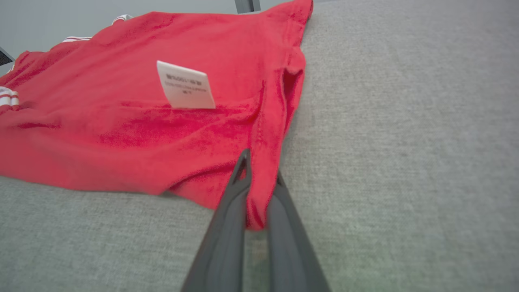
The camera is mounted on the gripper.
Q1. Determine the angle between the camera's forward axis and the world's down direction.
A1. ~35°

